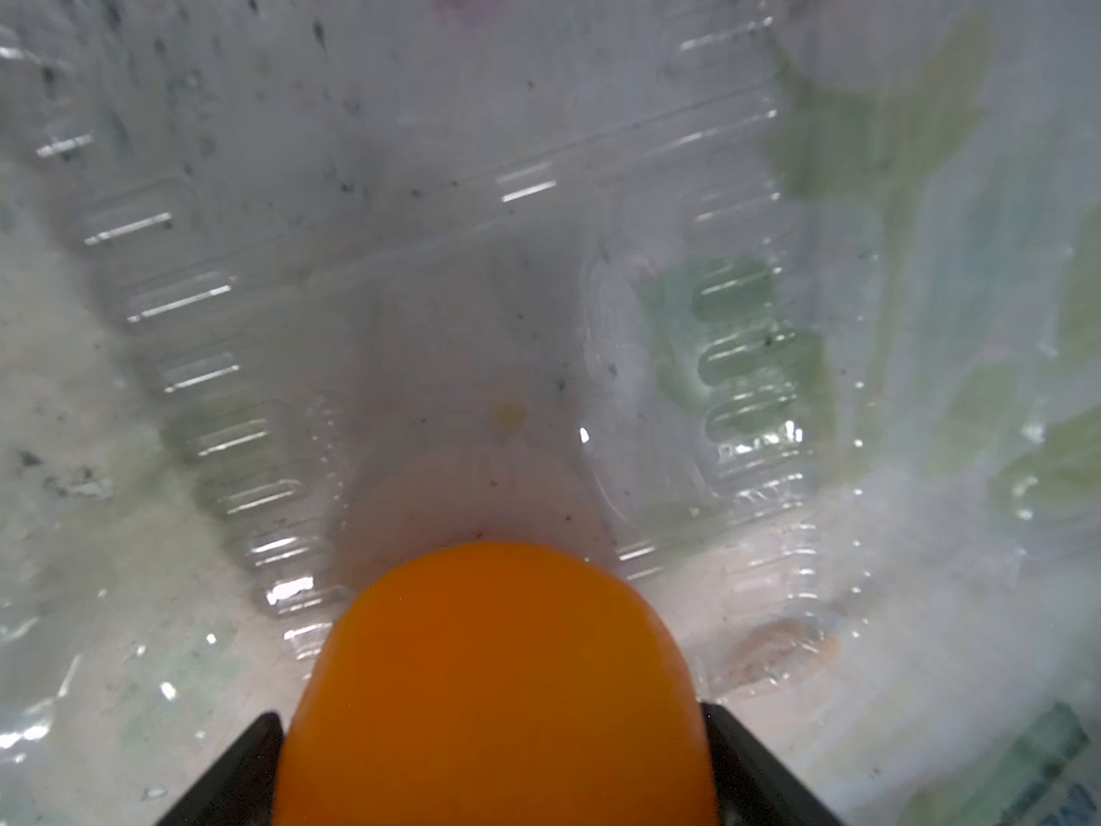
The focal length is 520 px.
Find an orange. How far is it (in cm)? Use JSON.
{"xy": [495, 743], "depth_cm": 7.0}
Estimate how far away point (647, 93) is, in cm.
8.2
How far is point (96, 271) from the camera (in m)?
0.085
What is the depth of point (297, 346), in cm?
9.2
